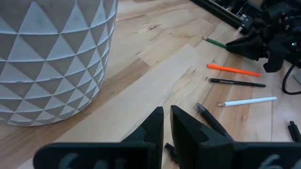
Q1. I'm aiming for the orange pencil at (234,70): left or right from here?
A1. Right.

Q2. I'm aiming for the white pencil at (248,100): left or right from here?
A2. Right.

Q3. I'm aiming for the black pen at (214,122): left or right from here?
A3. Right.

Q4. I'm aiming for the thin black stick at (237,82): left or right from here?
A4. Right.

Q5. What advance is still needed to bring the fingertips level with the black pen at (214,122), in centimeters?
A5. 8.7 centimeters.

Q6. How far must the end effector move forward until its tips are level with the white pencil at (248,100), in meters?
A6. 0.162 meters.

